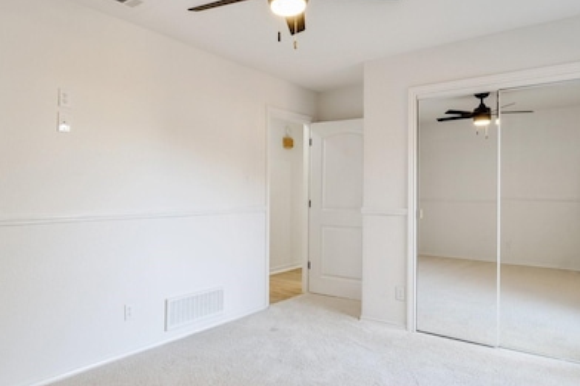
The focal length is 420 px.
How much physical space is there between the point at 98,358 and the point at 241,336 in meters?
1.19

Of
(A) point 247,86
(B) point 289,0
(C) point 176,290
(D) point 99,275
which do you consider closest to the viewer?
(B) point 289,0

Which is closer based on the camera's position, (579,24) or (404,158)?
(579,24)

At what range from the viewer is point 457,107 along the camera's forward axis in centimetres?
379

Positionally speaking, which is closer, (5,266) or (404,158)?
(5,266)

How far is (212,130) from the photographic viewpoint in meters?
3.95

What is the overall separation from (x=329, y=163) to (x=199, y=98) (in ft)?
6.43

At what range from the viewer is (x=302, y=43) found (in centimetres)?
369

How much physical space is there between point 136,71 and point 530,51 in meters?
3.08

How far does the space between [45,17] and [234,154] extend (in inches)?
78.4

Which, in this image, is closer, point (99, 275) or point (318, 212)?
point (99, 275)

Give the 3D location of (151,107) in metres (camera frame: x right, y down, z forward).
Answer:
(-1.14, -0.70, 3.38)

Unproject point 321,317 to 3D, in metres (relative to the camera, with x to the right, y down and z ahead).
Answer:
(0.31, 1.27, 4.22)

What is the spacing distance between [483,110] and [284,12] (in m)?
2.28

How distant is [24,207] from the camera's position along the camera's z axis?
2556 mm

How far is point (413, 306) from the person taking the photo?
3.86 meters

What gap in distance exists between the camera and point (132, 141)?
3216mm

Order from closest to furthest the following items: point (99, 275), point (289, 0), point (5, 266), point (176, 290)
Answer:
point (289, 0) → point (5, 266) → point (99, 275) → point (176, 290)

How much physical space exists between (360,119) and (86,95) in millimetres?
3090

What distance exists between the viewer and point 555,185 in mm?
3347

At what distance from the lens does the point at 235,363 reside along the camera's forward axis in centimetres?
302

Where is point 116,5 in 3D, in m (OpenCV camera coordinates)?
(-1.23, -1.32, 2.91)

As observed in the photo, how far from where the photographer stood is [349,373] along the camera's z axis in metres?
2.91
